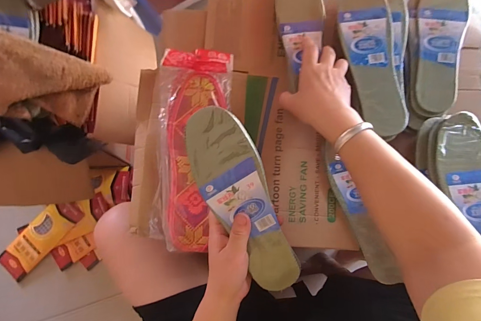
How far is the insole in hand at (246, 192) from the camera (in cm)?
34.1
